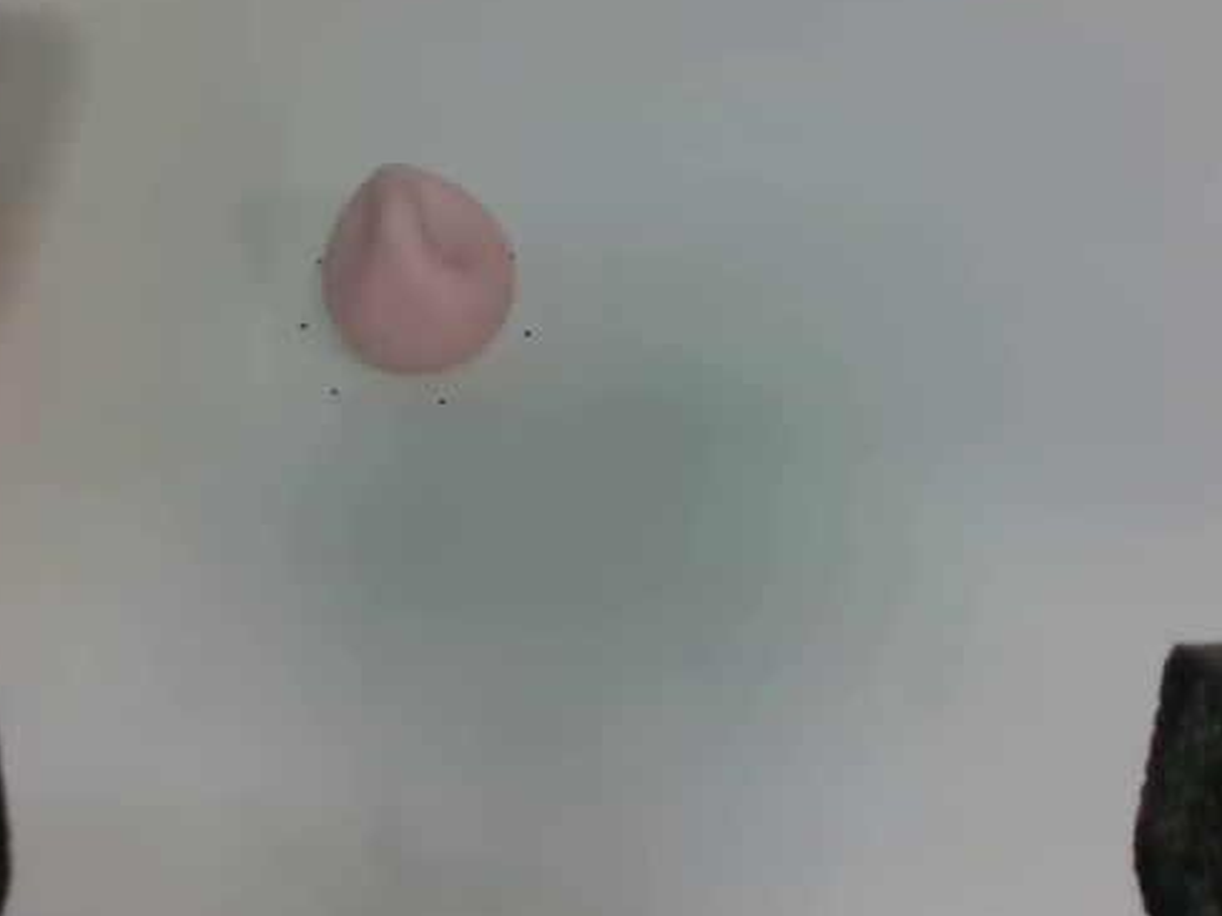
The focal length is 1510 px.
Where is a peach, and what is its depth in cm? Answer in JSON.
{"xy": [417, 272], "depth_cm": 47.8}
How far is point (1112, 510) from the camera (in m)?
0.442
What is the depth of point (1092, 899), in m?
0.367
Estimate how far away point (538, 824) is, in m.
0.391
